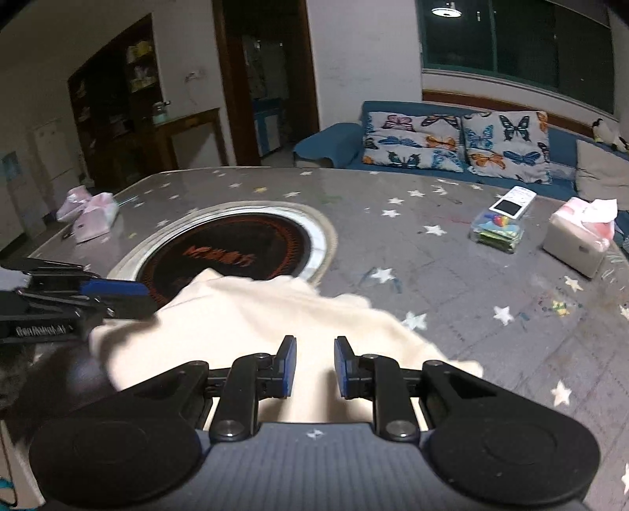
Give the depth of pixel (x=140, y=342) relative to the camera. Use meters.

0.196

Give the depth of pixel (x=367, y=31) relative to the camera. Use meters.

1.502

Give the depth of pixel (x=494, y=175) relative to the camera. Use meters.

1.421

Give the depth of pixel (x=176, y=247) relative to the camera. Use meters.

0.392

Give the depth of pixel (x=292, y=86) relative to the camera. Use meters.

3.331

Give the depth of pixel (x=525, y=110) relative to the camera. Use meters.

1.605

